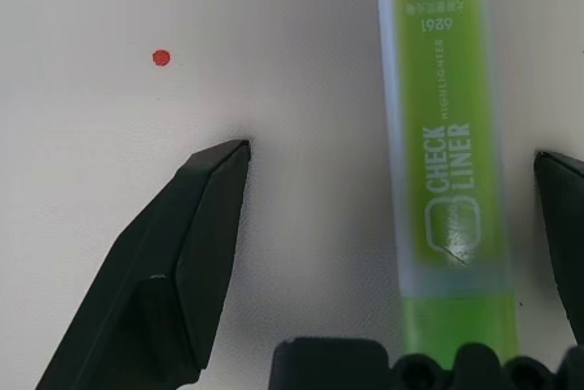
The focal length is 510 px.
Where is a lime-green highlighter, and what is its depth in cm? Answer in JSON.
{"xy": [445, 143], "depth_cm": 10.6}
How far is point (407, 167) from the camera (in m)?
0.107
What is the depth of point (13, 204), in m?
0.124
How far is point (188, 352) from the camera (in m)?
0.084
